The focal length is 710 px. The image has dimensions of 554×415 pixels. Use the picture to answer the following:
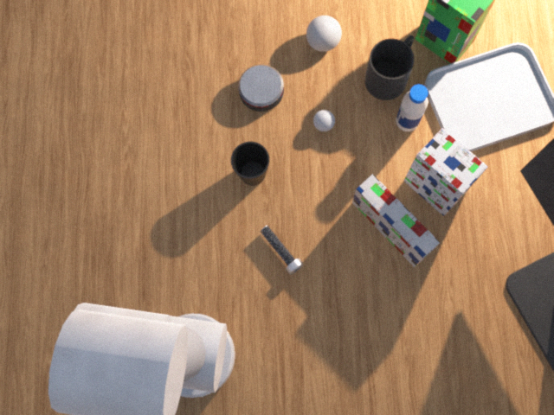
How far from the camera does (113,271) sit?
1287 mm

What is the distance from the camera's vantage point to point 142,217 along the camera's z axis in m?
1.310

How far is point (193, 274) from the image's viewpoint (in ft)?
4.205

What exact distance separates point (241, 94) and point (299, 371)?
1.683 feet

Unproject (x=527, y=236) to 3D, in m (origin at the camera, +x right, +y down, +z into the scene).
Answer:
(0.449, 0.052, 1.281)

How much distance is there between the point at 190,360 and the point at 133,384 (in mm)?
252

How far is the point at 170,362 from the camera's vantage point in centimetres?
70.1

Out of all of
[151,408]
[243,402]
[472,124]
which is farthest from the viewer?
[472,124]

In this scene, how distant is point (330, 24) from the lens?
132.3 cm

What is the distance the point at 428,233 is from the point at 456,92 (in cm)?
31.5

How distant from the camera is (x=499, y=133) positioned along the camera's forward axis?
52.22 inches

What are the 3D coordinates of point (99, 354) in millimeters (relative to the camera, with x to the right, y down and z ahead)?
(-175, 145, 703)

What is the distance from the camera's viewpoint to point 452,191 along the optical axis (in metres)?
1.170

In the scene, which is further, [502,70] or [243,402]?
[502,70]

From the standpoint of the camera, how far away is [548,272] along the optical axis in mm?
1254

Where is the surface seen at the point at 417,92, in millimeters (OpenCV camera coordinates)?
(239, -195, 1213)

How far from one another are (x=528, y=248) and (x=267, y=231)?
1.535 feet

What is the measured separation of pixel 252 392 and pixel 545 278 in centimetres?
54.9

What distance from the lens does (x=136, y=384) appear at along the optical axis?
695 mm

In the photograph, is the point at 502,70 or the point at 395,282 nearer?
the point at 395,282

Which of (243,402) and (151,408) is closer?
(151,408)

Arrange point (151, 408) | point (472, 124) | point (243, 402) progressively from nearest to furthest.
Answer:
1. point (151, 408)
2. point (243, 402)
3. point (472, 124)

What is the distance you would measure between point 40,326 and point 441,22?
89.4 cm
